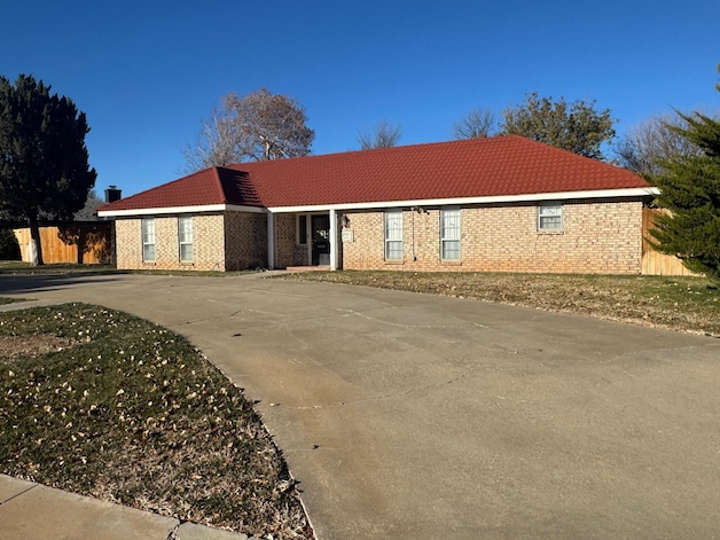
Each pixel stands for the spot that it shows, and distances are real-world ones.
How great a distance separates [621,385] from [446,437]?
7.55ft

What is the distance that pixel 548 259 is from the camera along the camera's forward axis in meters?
18.0

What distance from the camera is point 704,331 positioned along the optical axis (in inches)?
320

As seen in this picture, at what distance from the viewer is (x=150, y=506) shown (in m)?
3.33

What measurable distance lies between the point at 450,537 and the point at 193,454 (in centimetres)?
200

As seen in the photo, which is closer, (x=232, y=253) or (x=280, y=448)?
(x=280, y=448)

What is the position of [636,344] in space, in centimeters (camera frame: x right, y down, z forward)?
(363, 98, 733)

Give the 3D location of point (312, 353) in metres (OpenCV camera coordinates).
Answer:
(-0.60, 1.06, 7.06)

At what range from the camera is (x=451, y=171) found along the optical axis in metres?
20.6

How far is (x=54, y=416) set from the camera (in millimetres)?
4838

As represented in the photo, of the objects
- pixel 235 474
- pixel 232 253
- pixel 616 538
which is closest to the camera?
pixel 616 538

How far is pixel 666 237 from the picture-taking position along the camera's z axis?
1094 cm

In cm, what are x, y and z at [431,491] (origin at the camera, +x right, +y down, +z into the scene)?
(45, 139, 351)

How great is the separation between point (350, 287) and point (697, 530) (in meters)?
11.4

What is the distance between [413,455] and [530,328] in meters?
4.92

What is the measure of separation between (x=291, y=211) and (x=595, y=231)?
1110cm

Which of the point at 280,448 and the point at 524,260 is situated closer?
the point at 280,448

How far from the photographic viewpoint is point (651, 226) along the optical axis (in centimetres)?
1675

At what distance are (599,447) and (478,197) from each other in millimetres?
15013

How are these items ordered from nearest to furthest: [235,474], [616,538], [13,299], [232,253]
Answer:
[616,538] < [235,474] < [13,299] < [232,253]

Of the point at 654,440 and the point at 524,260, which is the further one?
the point at 524,260

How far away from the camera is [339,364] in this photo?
654 centimetres

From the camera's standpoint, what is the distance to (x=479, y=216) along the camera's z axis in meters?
18.9
